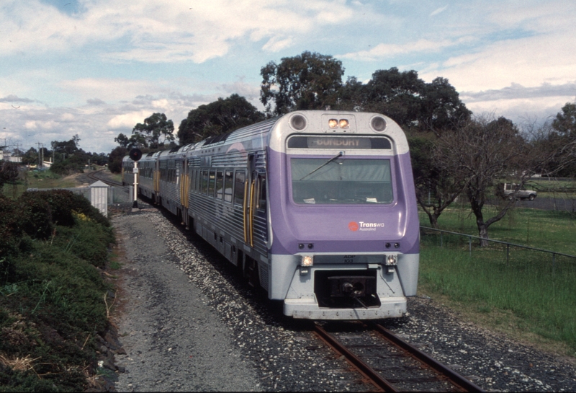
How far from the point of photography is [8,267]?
8.00 metres

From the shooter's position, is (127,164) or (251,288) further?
(127,164)

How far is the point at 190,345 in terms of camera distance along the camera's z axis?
7230 millimetres

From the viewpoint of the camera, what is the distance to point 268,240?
25.7 ft

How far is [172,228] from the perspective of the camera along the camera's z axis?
20172 millimetres

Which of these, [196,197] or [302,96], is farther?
[302,96]

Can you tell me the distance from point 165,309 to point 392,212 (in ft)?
13.5

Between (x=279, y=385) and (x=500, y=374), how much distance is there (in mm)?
2444

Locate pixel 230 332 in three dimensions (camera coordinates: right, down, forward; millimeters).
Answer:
(-806, 1917, 7750)

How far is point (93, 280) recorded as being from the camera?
32.8 ft

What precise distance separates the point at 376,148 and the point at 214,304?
3.78 m

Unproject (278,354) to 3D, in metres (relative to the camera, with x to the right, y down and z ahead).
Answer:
(-0.12, 1.94, 6.75)

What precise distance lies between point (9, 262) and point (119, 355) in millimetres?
2327

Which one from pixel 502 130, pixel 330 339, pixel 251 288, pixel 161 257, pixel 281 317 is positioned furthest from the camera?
pixel 502 130

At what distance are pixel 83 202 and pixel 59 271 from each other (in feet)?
32.8

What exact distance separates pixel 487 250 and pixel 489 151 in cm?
309

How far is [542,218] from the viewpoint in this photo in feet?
97.6

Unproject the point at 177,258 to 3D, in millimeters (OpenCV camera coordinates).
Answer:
(-2820, 1580, 14039)

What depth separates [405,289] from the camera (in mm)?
7945

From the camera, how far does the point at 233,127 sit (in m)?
54.2

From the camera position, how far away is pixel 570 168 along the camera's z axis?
1546cm

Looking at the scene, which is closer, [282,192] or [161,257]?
[282,192]

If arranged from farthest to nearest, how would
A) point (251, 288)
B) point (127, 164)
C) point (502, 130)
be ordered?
point (127, 164)
point (502, 130)
point (251, 288)
